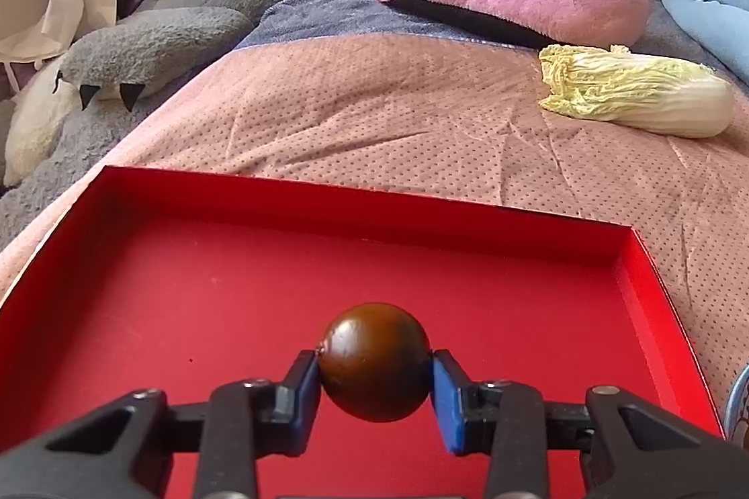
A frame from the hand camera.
Q1. how far between the red tray @ [203, 297] and the dark brown fruit @ [375, 363]
Measure in millimeters. Return JSON.
A1. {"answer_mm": 143}

Q2. Can you tell how far the red tray is from the camera? Measure in millimeters. Return JSON.
A2. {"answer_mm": 248}

Q3. How wide does the hand have to open to take the dark brown fruit? Measure in millimeters. Return JSON.
A3. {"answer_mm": 32}

Q4. The dark brown fruit and the bed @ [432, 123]: which is further from the camera? Return JSON.
A4. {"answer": "bed"}

